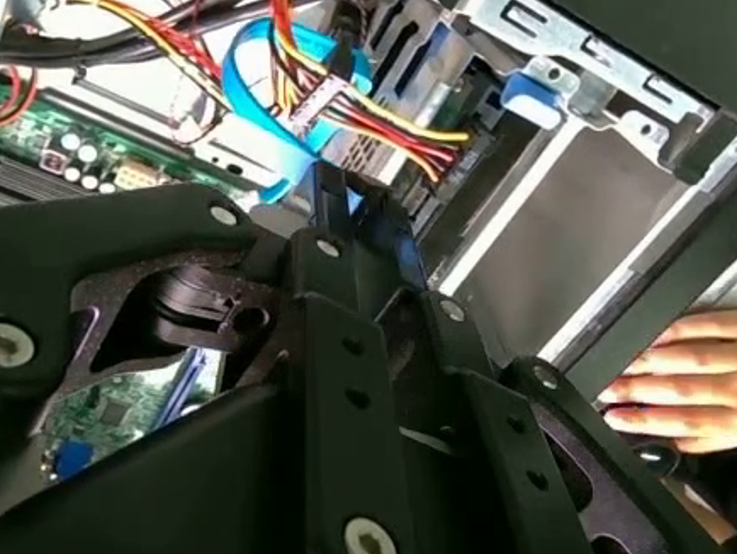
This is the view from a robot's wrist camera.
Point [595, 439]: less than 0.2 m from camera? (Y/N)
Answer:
Y
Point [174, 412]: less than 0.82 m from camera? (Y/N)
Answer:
Y
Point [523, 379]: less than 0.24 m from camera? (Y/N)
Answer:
Y
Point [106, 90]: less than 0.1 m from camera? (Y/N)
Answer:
N
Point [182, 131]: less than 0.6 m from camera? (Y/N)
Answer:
Y
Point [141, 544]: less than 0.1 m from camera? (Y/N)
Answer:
Y
